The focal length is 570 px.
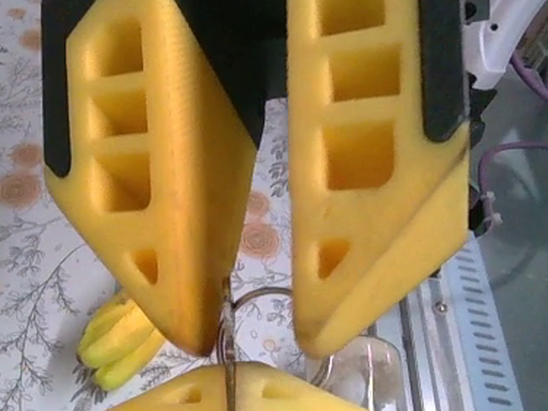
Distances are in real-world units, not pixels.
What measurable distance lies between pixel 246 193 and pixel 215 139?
0.89 inches

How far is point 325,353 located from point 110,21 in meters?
0.068

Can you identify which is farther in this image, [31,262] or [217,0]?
[31,262]

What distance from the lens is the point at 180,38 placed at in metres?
0.101

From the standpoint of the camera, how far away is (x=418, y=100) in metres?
0.083

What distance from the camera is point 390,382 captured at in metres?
0.376

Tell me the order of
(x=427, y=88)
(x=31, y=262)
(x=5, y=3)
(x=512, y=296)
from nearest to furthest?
(x=427, y=88)
(x=31, y=262)
(x=512, y=296)
(x=5, y=3)

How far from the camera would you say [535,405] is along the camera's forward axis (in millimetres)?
443

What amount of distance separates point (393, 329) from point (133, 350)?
0.207 m

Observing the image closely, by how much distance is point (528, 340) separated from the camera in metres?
0.483

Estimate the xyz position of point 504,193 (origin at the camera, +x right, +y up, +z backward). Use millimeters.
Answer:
(234, 12, -601)

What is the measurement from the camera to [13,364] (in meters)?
0.358

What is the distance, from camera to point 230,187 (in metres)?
0.120

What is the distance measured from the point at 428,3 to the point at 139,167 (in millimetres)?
53

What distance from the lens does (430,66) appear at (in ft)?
0.271

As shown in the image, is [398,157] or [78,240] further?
[78,240]

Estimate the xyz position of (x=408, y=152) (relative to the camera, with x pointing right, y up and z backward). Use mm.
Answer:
(19, 8, -83)

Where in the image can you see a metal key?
(225, 345)
